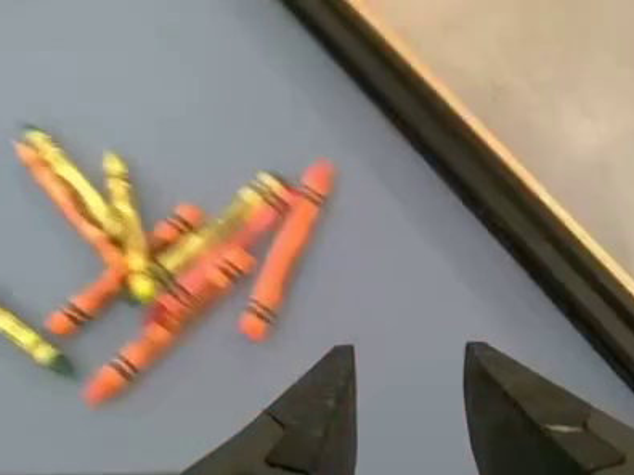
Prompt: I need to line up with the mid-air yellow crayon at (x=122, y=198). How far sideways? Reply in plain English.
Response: 0.123 meters left.

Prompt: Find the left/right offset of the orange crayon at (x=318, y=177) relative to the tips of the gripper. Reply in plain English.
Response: 0.031 meters left.

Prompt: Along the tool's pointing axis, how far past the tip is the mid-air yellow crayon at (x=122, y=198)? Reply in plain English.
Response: 0.152 meters or so.

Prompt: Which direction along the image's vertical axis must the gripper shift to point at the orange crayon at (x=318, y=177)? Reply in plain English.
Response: Needs to go up.

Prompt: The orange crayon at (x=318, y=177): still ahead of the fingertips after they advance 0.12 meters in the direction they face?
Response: yes

